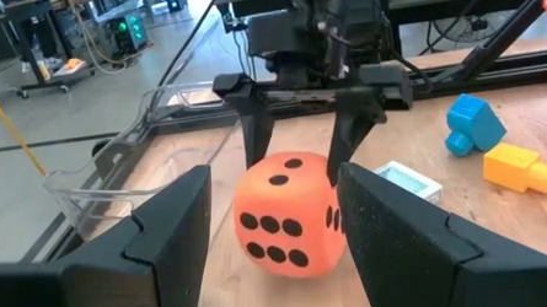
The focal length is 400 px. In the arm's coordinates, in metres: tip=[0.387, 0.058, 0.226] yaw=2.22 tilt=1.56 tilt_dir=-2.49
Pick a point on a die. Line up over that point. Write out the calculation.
Die: at (290, 211)
Where the gripper would land: below the image
Error right in the image ≈ 0.000 m
Error up in the image ≈ 0.158 m
Image right, in the arm's axes = (cos(yaw), sin(yaw)) = (cos(2.22), sin(2.22)) = (-0.605, 0.797)
Image up, in the arm's axes = (-sin(yaw), cos(yaw)) = (-0.797, -0.605)
Move = error right × image right + error up × image up = 0.000 × (-0.605, 0.797) + 0.158 × (-0.797, -0.605) = (-0.126, -0.096) m
Goal = tip + move = (0.387, 0.058) + (-0.126, -0.096) = (0.261, -0.038) m
Length of the move = √((-0.126)² + (-0.096)²) = 0.158 m
Lined up to begin with (within 0.02 m)? 0.158 ≥ 0.02, so no
